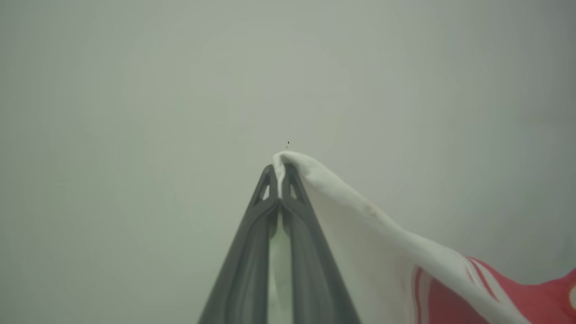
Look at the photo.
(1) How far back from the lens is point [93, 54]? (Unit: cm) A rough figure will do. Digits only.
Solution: 33
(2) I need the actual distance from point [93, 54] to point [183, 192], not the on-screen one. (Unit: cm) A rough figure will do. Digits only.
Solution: 25
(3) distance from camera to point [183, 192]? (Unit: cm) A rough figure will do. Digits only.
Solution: 37
